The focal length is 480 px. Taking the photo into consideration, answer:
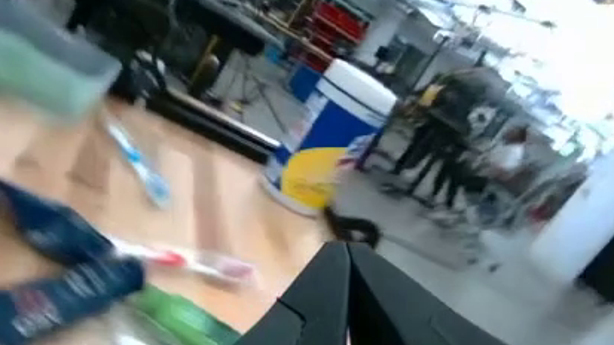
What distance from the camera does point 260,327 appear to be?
2.60 inches

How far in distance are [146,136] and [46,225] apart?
28.7 cm

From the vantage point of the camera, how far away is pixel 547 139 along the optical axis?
523.4 cm

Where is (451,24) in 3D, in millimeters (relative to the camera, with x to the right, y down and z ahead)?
(1627, -1671, 5462)

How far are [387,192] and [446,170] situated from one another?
0.70 meters

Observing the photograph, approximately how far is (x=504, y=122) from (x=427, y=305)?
18.260ft

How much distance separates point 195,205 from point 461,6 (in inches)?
219.05

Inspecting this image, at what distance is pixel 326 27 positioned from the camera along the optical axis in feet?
17.90

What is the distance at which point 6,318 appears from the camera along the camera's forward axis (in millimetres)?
268

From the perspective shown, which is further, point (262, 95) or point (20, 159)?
point (262, 95)

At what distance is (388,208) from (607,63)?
2834 mm

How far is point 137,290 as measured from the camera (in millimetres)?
339

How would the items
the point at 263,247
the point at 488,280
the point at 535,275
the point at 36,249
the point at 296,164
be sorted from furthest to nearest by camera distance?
the point at 535,275, the point at 488,280, the point at 296,164, the point at 263,247, the point at 36,249

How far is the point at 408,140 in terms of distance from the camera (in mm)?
5290

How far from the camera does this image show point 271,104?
534.7 centimetres

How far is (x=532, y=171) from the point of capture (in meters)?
5.06

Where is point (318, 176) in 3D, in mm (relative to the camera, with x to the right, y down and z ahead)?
(16, 5, 664)

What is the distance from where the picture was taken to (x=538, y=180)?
16.698 ft

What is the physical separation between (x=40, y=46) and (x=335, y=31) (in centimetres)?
512.0

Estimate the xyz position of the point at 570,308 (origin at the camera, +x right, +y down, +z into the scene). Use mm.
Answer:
(2514, 1303, 4576)

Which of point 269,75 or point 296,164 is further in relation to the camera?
point 269,75

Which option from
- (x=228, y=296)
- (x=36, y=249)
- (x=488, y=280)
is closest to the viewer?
(x=36, y=249)

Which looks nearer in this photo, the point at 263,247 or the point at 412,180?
the point at 263,247
